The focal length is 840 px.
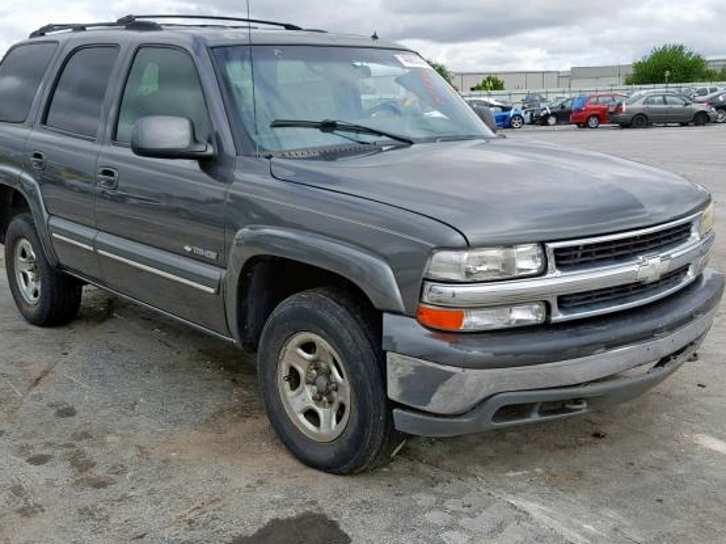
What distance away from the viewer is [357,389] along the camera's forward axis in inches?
129

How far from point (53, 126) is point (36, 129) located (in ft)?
0.79

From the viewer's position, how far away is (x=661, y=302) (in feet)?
11.6

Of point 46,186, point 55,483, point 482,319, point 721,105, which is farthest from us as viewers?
point 721,105

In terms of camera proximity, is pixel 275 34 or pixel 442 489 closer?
pixel 442 489

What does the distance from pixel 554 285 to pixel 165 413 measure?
88.4 inches

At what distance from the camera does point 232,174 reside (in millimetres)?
3789

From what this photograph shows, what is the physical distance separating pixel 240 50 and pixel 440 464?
7.27 feet

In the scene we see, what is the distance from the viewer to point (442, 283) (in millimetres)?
2987

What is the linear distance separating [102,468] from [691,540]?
2.40m

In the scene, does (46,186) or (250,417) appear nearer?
(250,417)

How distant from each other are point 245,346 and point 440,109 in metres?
1.71

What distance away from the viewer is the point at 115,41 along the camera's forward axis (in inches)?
189

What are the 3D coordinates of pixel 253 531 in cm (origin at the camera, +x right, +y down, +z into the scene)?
(-41, 97, 316)

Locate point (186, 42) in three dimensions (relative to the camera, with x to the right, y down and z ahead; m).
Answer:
(-0.89, -1.15, 4.20)

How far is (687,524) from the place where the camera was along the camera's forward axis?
3167 millimetres

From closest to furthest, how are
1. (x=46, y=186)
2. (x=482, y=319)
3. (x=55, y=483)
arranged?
(x=482, y=319) → (x=55, y=483) → (x=46, y=186)

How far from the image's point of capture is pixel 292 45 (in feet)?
14.2

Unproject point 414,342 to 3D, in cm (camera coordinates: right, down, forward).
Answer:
(19, 25, 304)

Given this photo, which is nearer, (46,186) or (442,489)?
(442,489)

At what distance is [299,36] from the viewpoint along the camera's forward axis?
4.54 m

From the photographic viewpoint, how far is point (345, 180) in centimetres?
342

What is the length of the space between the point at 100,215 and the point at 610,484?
2.99 meters
